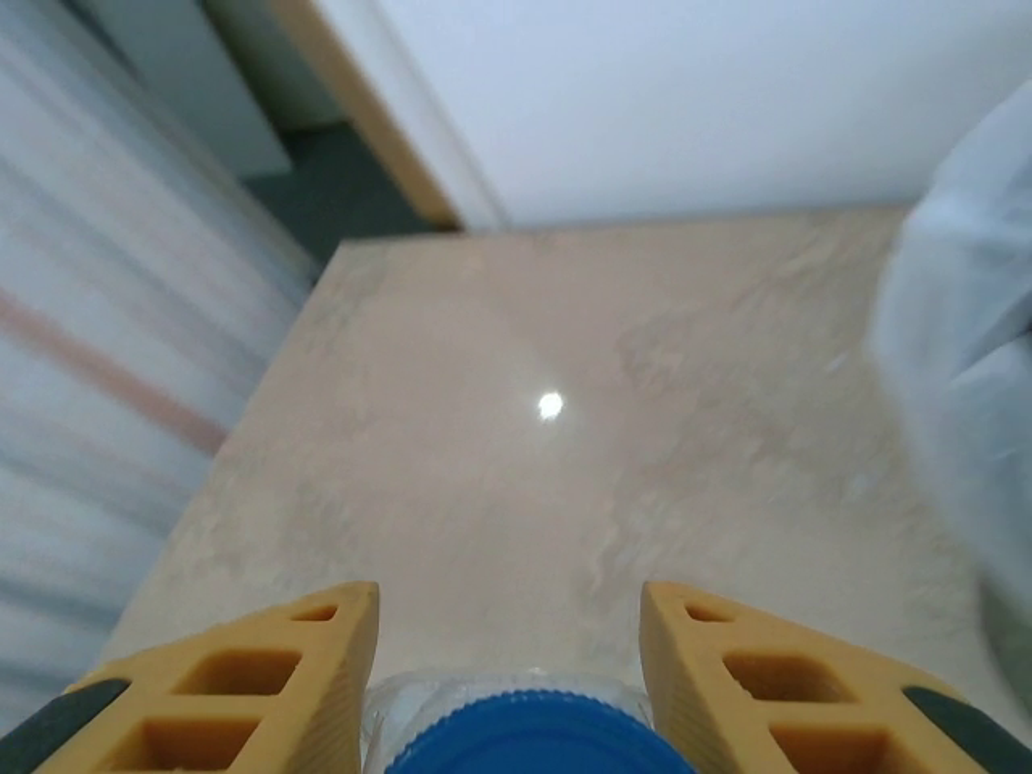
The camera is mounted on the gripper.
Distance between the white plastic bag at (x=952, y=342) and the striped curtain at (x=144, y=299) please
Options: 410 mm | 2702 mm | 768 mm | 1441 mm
768 mm
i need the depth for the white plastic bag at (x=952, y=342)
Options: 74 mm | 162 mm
162 mm
